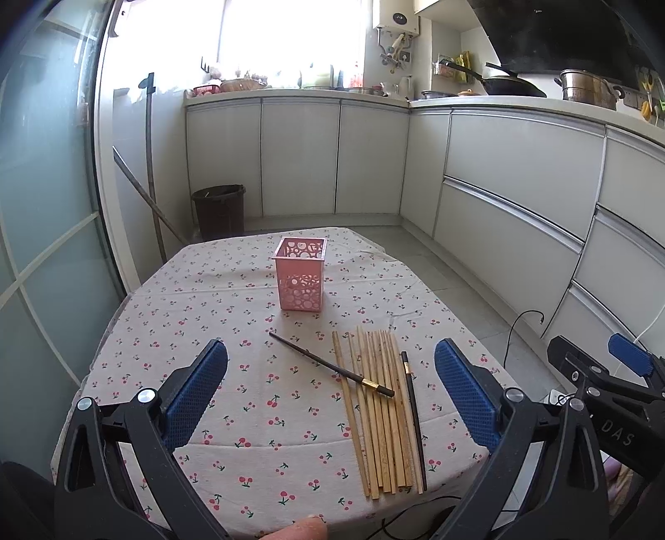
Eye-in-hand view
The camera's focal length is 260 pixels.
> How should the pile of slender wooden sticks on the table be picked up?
Grasp a single stick gently near its middle and lift it slowly so that the others are not disturbed.
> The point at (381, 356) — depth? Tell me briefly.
Estimated at 337mm.
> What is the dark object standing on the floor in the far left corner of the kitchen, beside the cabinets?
A dark brown waste bin
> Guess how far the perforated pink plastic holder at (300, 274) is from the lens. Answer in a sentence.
It's roughly 386mm from the lens.
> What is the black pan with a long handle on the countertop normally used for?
It is normally used for frying or sautéing food on a stove.
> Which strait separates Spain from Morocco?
The Strait of Gibraltar separates Spain from Morocco.
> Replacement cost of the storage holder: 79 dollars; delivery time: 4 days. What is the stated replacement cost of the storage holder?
The stated replacement cost of the storage holder is 79 dollars.
